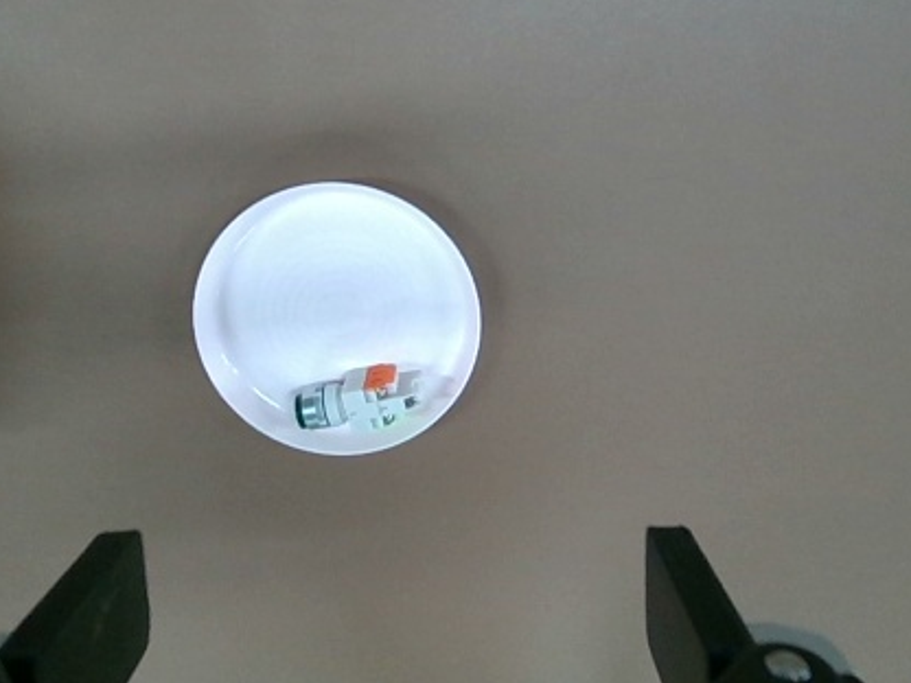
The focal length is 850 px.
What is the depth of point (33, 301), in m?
0.563
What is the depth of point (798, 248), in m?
0.542
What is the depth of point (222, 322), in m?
0.552
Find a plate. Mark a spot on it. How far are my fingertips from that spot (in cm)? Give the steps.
Where the fingertips would meet: pixel (396, 541), depth: about 16.4 cm
Plate: pixel (331, 279), depth: about 54.9 cm
Ahead = object depth - fingertip depth = 54.9 - 16.4 = 38.5 cm
Right of the fingertips: about -6.7 cm
Down from the fingertips: about -3.0 cm
Distance = sqrt(ahead^2 + right^2 + down^2) = sqrt(38.5^2 + (-6.7)^2 + (-3.0)^2) = 39.2 cm
